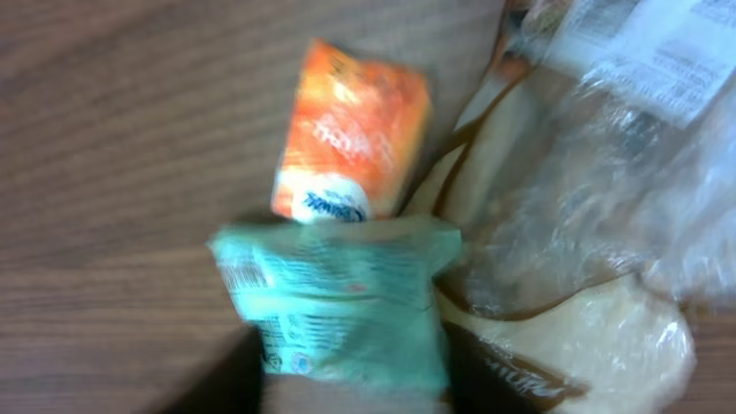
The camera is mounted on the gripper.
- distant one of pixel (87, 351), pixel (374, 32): pixel (87, 351)
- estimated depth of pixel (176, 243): 200 millimetres
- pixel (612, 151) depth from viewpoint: 154 millimetres
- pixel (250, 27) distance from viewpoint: 165 millimetres
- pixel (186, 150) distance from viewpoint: 185 millimetres
